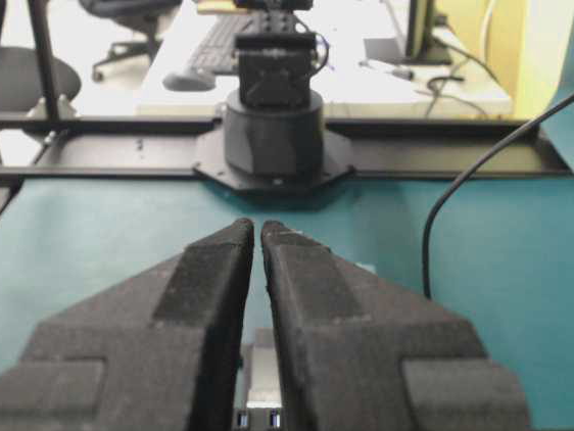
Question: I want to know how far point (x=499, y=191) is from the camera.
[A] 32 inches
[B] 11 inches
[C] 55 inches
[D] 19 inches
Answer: A

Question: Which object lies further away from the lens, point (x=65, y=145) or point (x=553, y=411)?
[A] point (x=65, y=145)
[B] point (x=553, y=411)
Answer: A

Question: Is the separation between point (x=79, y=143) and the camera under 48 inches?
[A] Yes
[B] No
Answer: A

